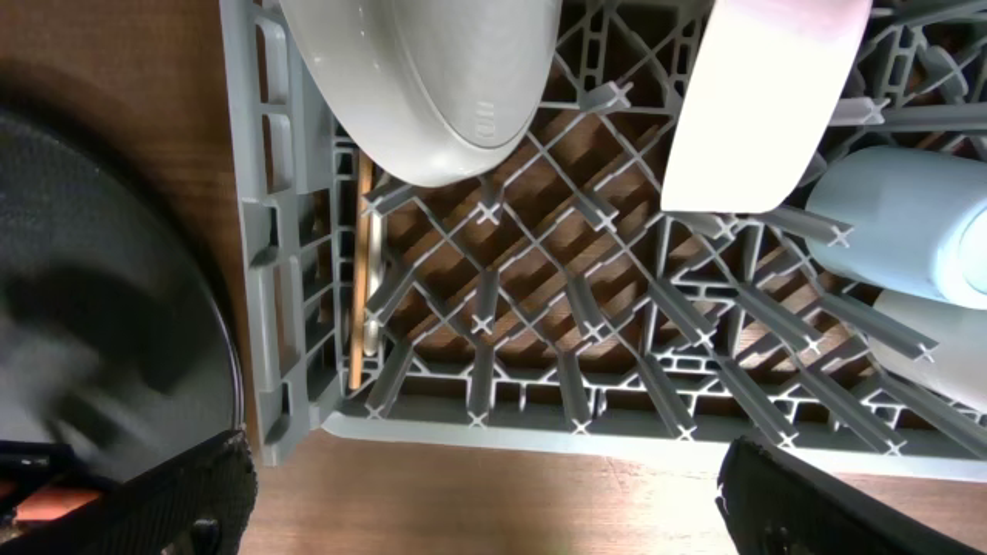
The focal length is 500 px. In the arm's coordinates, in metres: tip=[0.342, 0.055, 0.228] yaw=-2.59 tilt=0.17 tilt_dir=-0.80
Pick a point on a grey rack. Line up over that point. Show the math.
Grey rack: at (707, 326)
Spot straight below the gripper: (504, 234)
Error right in the picture ≈ 0.100 m
Error up in the picture ≈ -0.027 m
Picture right, in the arm's axes = (cos(yaw), sin(yaw)) = (cos(-2.59), sin(-2.59)) = (-0.852, -0.524)
Picture up, in the arm's axes = (-sin(yaw), cos(yaw)) = (0.524, -0.852)
Move = error right × picture right + error up × picture up = 0.100 × (-0.852, -0.524) + (-0.027) × (0.524, -0.852) = (-0.099, -0.029) m
New position = tip + move = (0.342, 0.055) + (-0.099, -0.029) = (0.243, 0.026) m
Length of the move = √((-0.099)² + (-0.029)²) = 0.103 m
Lined up already (within 0.02 m)? 0.103 ≥ 0.02, so no
